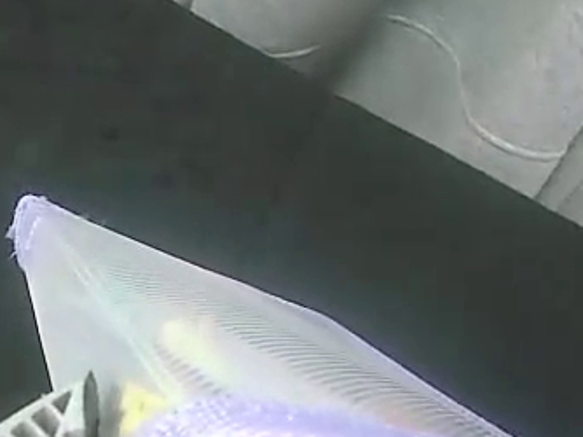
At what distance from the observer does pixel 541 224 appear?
418 mm

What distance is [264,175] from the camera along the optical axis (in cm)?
38.1

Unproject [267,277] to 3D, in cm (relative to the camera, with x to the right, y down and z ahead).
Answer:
(-1.1, 2.7, 36.1)

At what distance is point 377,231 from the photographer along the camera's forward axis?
0.39 meters

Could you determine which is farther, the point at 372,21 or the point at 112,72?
the point at 372,21

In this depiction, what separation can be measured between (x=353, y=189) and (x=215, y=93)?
0.268ft

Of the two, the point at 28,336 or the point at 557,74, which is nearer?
the point at 28,336

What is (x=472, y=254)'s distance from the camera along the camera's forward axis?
400 millimetres

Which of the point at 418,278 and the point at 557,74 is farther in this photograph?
the point at 557,74

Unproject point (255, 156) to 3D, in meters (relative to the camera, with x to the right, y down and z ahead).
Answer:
(-0.017, -0.030, 0.383)

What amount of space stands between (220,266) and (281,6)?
0.26 m

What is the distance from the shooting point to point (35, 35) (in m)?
0.37

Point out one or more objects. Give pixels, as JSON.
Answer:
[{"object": "pouch", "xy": [346, 387]}]

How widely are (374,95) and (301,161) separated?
254 mm

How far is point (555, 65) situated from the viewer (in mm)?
558

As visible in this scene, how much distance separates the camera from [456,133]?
1.951 feet

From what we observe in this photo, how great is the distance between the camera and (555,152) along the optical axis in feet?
1.91

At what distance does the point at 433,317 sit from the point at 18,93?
21.9 cm
